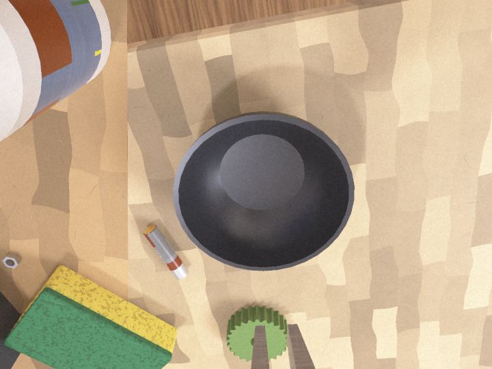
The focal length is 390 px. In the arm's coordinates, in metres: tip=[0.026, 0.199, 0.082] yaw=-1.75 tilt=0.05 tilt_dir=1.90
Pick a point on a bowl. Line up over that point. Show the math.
Bowl: pixel (263, 191)
Going straight down, the gripper lands at: (265, 174)
Gap right in the image ≈ -0.001 m
Gap up in the image ≈ -0.011 m
Image right, in the arm's axes = (cos(yaw), sin(yaw)) = (cos(-1.75), sin(-1.75)) = (-0.178, -0.984)
Image up, in the arm's axes = (-sin(yaw), cos(yaw)) = (0.984, -0.178)
Move = gap right × image right + gap up × image up = -0.001 × (-0.178, -0.984) + (-0.011) × (0.984, -0.178) = (-0.011, 0.003) m
Target = tip + move = (0.026, 0.199) + (-0.011, 0.003) = (0.015, 0.202) m
Length of the move = √((-0.011)² + 0.003²) = 0.011 m
Lined up already (within 0.02 m)? 0.011 < 0.02, so yes
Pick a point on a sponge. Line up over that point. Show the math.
Sponge: pixel (89, 328)
Going straight down, the gripper lands at: (265, 174)
Gap right in the image ≈ -0.125 m
Gap up in the image ≈ -0.105 m
Image right, in the arm's axes = (cos(yaw), sin(yaw)) = (cos(-1.75), sin(-1.75)) = (-0.178, -0.984)
Image up, in the arm's axes = (-sin(yaw), cos(yaw)) = (0.984, -0.178)
Move = gap right × image right + gap up × image up = -0.125 × (-0.178, -0.984) + (-0.105) × (0.984, -0.178) = (-0.081, 0.142) m
Target = tip + move = (0.026, 0.199) + (-0.081, 0.142) = (-0.055, 0.341) m
Length of the move = √((-0.081)² + 0.142²) = 0.163 m
Lined up already (within 0.02 m)? 0.163 ≥ 0.02, so no
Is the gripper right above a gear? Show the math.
Gear: pixel (245, 331)
Going straight down, the gripper lands at: (265, 174)
Gap right in the image ≈ -0.015 m
Gap up in the image ≈ -0.128 m
Image right, in the arm's axes = (cos(yaw), sin(yaw)) = (cos(-1.75), sin(-1.75)) = (-0.178, -0.984)
Image up, in the arm's axes = (-sin(yaw), cos(yaw)) = (0.984, -0.178)
Move = gap right × image right + gap up × image up = -0.015 × (-0.178, -0.984) + (-0.128) × (0.984, -0.178) = (-0.123, 0.038) m
Target = tip + move = (0.026, 0.199) + (-0.123, 0.038) = (-0.097, 0.237) m
Length of the move = √((-0.123)² + 0.038²) = 0.129 m
Lined up (within 0.02 m)? 0.129 ≥ 0.02, so no
